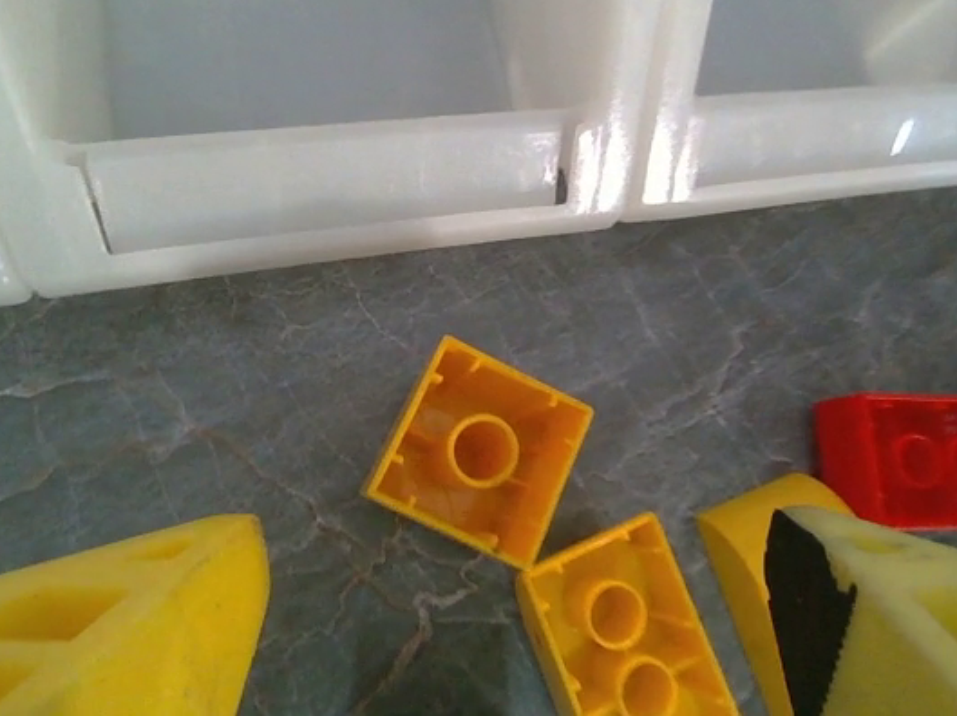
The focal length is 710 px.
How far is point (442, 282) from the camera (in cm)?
17.9
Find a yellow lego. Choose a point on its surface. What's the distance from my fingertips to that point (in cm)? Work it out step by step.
Where the fingertips would meet: at (511, 547), depth ≈ 9.4 cm
Yellow lego: at (623, 648), depth ≈ 14.5 cm
Forward = object depth − fingertip depth = 14.5 − 9.4 = 5.1 cm
Right of the fingertips ≈ 2.3 cm
Down from the fingertips ≈ 4.0 cm
Straight-line distance = √(forward² + right² + down²) = √(5.1² + 2.3² + 4.0²) = 6.9 cm
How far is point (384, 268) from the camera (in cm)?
17.7
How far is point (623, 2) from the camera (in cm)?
13.2
